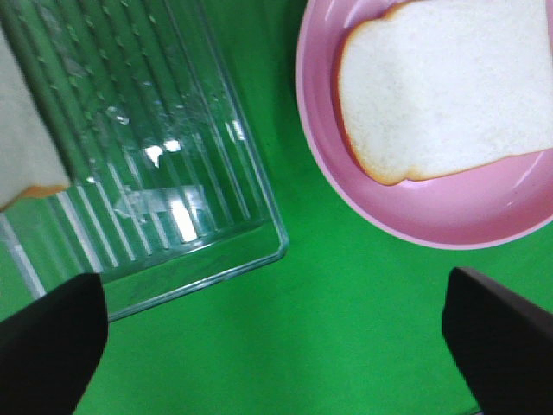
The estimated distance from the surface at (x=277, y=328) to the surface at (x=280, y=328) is 2 millimeters.
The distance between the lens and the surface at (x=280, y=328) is 299 millimeters.
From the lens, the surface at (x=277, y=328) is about 298 millimeters away.
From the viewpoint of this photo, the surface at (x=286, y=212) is 284 millimeters away.
